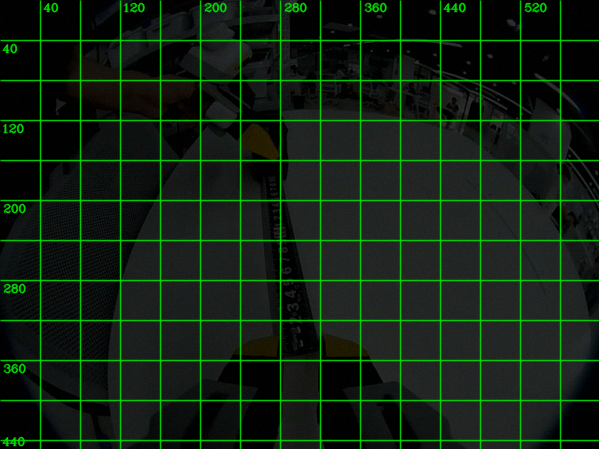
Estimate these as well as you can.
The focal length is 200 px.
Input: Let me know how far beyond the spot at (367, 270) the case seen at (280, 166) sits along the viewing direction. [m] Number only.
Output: 0.067
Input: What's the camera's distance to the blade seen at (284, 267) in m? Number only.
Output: 0.150
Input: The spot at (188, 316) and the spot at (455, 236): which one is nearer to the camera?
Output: spot at (188, 316)
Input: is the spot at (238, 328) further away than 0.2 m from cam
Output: no
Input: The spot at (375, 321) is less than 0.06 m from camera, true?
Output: no
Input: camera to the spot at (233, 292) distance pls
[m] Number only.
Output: 0.150
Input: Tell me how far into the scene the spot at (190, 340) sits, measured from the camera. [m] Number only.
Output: 0.120
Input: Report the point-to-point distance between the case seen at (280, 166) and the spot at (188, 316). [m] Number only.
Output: 0.193
